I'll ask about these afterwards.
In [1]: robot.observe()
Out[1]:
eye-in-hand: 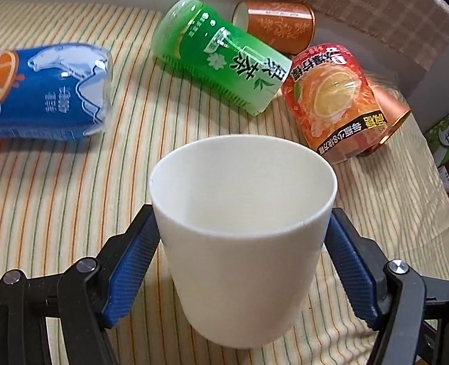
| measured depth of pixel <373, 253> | 8cm |
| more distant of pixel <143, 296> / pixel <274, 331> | pixel <143, 296> |
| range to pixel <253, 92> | 21cm |
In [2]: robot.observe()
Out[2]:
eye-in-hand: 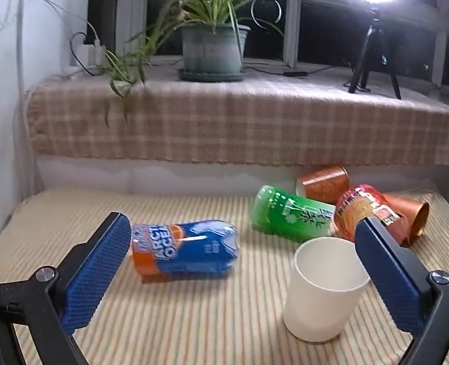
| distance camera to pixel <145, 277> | 32cm |
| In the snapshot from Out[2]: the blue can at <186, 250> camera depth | 30cm |
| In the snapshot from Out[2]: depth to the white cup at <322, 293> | 20cm |
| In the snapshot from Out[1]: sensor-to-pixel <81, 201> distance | 16cm |
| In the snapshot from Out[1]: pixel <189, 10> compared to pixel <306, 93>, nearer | pixel <189, 10> |
